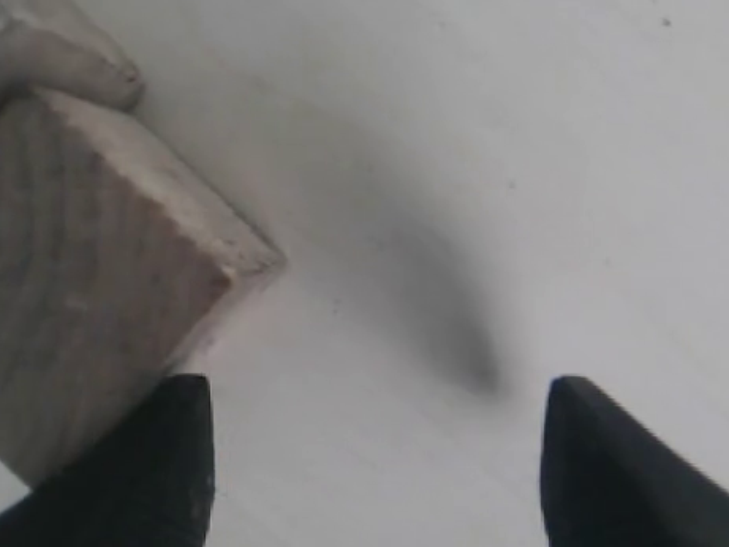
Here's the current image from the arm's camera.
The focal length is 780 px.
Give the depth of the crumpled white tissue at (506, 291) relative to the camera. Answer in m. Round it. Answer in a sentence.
I don't see any crumpled white tissue in this image.
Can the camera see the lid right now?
Nope.
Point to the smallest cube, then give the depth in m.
(46, 279), 0.10 meters
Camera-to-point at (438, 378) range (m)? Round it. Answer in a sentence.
That's 0.15 meters.
